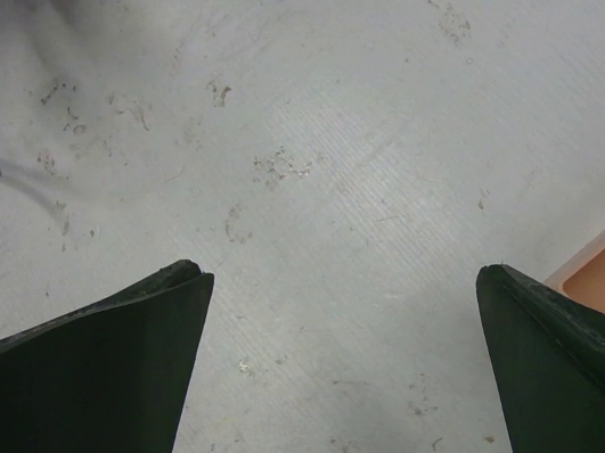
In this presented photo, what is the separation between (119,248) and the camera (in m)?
0.342

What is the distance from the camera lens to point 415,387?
0.281 metres

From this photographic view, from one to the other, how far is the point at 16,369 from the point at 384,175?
9.95 inches

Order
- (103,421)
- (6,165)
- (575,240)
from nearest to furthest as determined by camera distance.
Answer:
(103,421) < (575,240) < (6,165)

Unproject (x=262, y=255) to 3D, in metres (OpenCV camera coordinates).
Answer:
(-0.024, 0.018, 0.316)

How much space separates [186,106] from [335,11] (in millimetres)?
120

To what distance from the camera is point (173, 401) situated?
0.127 metres

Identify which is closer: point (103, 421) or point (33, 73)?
point (103, 421)

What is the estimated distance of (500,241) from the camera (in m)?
0.280

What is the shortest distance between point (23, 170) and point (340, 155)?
230 millimetres

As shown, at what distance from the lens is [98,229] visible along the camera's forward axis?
0.348 m

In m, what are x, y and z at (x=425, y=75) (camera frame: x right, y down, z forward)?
(0.078, -0.096, 0.306)

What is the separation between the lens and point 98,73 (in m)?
0.367

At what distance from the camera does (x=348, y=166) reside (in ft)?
1.019

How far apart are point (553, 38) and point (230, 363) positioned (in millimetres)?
284

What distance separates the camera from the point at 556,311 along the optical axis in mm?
98

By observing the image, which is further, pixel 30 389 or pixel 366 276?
pixel 366 276

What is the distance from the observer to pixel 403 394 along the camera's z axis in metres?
0.282

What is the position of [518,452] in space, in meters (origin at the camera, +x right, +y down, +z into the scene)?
(0.052, 0.054, 0.114)

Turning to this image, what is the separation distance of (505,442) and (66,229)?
310 millimetres

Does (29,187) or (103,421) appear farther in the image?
(29,187)

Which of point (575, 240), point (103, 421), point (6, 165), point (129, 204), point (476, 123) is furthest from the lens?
point (6, 165)

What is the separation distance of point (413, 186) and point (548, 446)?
21.5 centimetres
